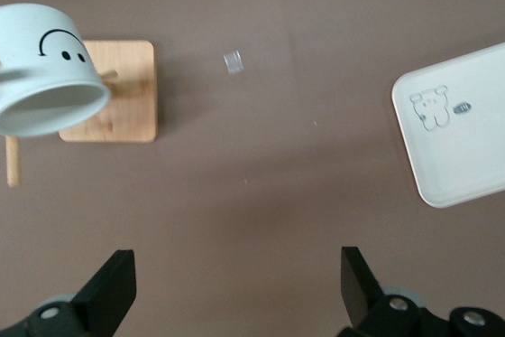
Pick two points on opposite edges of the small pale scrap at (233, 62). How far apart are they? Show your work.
Real size ≈ 3.4 cm
Endpoints: (230, 52), (237, 73)
Size in the image = √((237 − 230)² + (73 − 52)²) = 22 px
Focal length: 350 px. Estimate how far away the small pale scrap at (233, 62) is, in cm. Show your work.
Depth = focal length × real size / size in the image = 350 × 3.4 / 22 = 54.1 cm
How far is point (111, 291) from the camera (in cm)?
12.6
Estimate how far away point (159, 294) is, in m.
0.592
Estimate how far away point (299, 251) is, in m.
0.576
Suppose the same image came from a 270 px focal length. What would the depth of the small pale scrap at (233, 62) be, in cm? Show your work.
Depth = focal length × real size / size in the image = 270 × 3.4 / 22 = 41.7 cm
